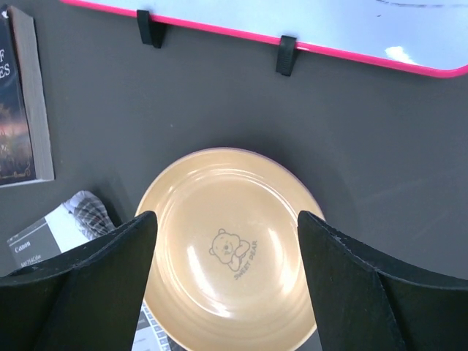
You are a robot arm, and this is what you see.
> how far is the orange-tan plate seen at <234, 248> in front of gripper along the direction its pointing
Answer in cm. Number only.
4.8
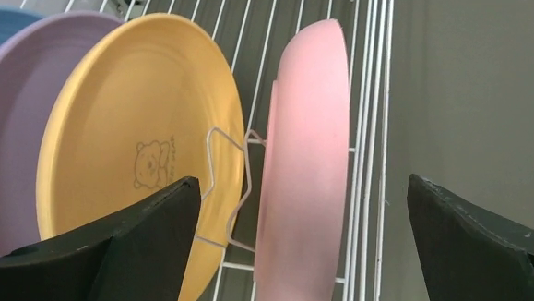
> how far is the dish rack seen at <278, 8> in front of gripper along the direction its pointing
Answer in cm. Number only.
29.7
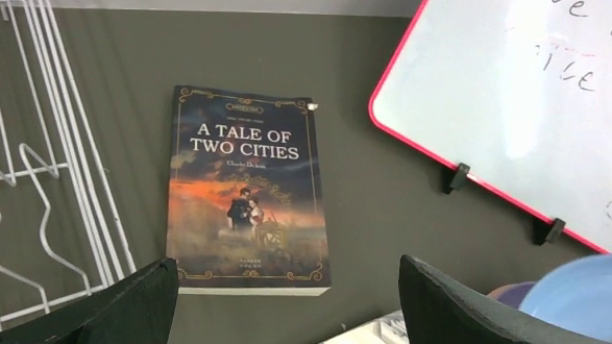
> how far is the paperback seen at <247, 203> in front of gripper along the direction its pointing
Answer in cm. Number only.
17.0
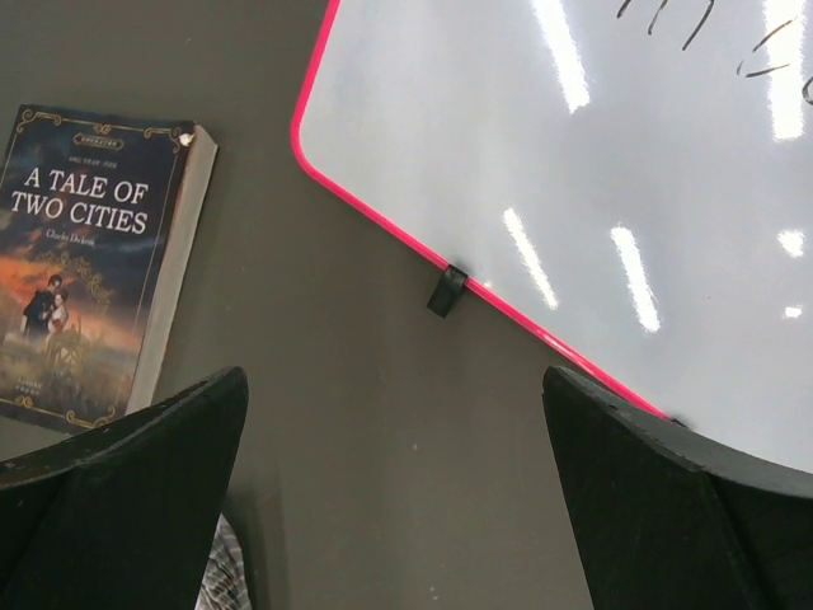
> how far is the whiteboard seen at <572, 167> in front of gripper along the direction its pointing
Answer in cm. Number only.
12.4
